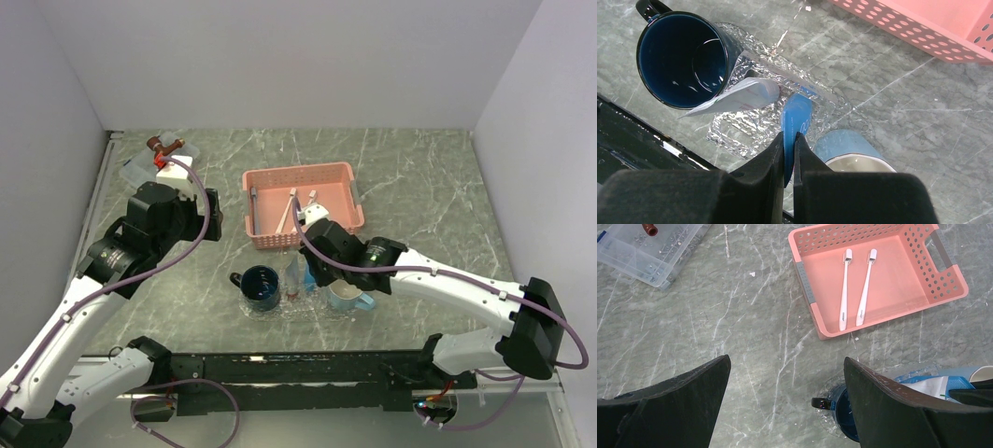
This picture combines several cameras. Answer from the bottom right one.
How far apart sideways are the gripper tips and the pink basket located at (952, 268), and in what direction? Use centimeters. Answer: right by 30.5 centimeters
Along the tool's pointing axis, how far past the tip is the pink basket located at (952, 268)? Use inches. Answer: ~10.4 inches
